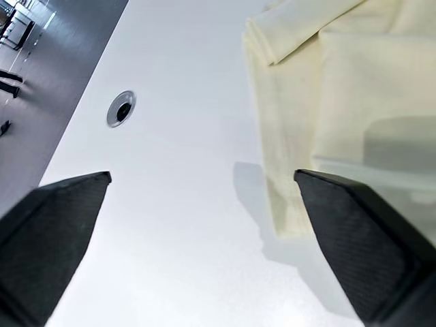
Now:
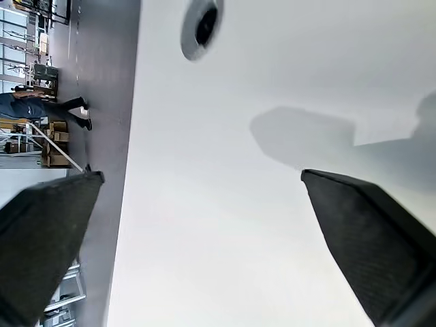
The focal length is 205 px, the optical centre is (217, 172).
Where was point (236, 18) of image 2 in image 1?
[141, 114]
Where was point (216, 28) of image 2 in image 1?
[129, 114]
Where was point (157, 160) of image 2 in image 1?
hidden
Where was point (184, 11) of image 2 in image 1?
[114, 97]
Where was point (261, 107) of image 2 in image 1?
[143, 167]
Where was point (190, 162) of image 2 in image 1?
hidden
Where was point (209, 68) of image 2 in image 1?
[120, 136]
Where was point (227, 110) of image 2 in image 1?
[125, 166]
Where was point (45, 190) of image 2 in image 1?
on the gripper
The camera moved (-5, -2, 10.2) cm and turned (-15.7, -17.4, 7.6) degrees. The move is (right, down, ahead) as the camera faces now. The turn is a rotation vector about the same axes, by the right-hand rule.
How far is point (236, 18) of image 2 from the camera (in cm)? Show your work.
Same point in image 1: (141, 114)
Lens distortion: small
Corrected for the turn = (141, 114) rotated by (15.7, 17.4, -7.6) degrees = (191, 61)
Shift in x = 191 - 236 = -45 px
Pixels from centre = 191 - 217 = -26 px
Depth = (focal length * move right - pixels from centre * move ahead) / shift = (205 * (-5) - (-26) * 10.2) / (-45) = (-1025 - (-265.2)) / (-45) = -759.8 / (-45) = 16.9 cm
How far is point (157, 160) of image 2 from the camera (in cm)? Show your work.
Same point in image 1: hidden, so can't triangulate
Depth: about 28.5 cm
